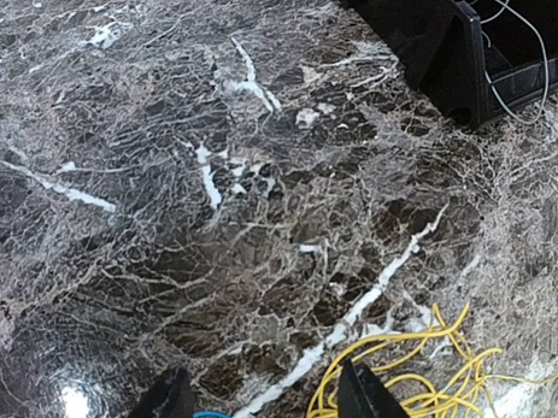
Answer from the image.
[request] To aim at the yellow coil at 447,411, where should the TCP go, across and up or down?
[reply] right by 9.1 cm, then down by 8.8 cm
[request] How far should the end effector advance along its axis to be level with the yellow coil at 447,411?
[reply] 3.8 cm
